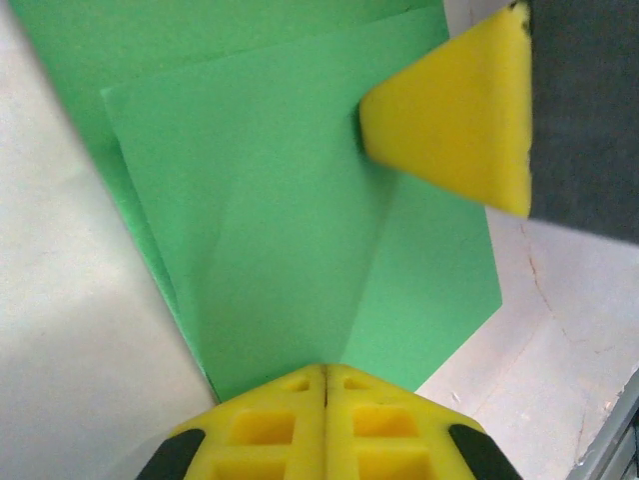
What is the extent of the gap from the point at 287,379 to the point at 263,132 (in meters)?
0.051

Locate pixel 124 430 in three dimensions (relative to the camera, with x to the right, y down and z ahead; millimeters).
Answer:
(-36, 35, 71)

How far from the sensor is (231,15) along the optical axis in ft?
0.241

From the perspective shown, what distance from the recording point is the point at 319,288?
9.1cm

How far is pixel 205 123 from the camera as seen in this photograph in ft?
0.236

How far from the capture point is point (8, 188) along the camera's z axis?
0.058 m

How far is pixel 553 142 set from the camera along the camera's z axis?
0.208 feet

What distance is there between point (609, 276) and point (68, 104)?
233 millimetres

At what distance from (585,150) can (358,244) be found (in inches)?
1.97

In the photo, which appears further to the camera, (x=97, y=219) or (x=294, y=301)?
(x=294, y=301)

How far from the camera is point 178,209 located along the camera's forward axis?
0.232ft

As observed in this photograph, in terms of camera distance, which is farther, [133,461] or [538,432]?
[538,432]

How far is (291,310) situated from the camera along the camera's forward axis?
0.087 meters

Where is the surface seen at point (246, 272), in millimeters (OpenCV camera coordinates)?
(-15, 7, 80)

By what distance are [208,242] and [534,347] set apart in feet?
0.467

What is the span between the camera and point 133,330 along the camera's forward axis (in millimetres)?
70
